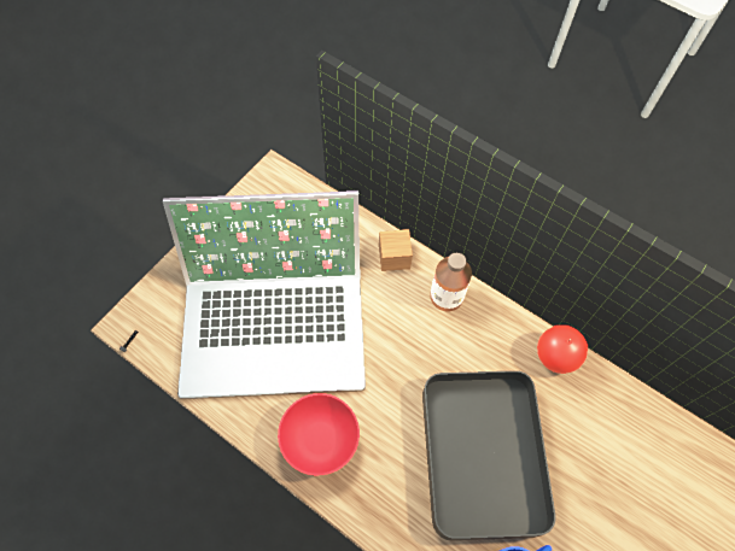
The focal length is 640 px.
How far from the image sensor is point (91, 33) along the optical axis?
244.0 cm

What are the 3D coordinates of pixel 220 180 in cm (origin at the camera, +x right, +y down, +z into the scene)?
(-49.2, -31.8, 214.5)

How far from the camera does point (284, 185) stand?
1.32 m

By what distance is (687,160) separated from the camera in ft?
7.23

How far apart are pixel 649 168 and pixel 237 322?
5.343 ft

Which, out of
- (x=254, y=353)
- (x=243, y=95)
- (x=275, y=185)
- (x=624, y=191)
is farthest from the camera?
(x=243, y=95)

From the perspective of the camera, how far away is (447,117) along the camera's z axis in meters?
2.28

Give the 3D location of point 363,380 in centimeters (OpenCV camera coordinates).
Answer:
(-0.7, 18.4, 112.9)

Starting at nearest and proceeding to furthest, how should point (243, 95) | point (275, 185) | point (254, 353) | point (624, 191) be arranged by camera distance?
point (254, 353), point (275, 185), point (624, 191), point (243, 95)

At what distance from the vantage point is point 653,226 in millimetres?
2086

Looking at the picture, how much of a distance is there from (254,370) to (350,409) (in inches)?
7.45

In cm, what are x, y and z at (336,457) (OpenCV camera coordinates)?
(-5.3, 30.3, 107.2)

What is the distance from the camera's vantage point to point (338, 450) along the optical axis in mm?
1081

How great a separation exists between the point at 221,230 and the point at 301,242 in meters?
0.14

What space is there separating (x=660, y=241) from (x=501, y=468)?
0.48 m

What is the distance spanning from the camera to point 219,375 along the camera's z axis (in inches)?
44.47

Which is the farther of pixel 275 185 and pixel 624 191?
pixel 624 191

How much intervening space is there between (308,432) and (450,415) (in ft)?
0.81

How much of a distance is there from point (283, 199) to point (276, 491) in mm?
942

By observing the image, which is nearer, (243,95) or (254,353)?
(254,353)

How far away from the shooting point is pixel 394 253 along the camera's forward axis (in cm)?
119.2

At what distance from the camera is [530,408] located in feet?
3.68
